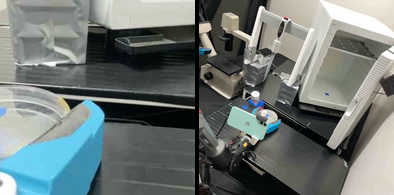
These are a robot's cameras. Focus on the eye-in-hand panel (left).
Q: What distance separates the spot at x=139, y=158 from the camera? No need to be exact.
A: Roughly 17 centimeters from the viewpoint.
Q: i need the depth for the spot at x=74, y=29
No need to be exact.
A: 33 centimeters or so.
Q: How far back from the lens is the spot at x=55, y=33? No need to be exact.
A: Approximately 33 centimeters.
